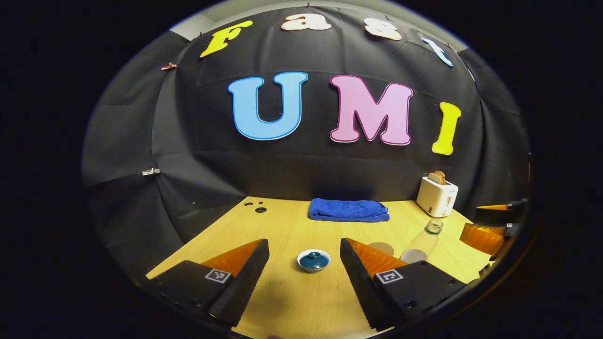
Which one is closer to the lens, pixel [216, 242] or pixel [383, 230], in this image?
pixel [216, 242]
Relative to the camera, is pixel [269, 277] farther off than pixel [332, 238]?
no
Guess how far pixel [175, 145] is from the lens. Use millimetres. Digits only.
574
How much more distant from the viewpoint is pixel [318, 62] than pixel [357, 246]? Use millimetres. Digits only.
334
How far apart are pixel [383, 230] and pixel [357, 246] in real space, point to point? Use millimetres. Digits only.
477
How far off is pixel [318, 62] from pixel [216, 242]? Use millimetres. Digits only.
853
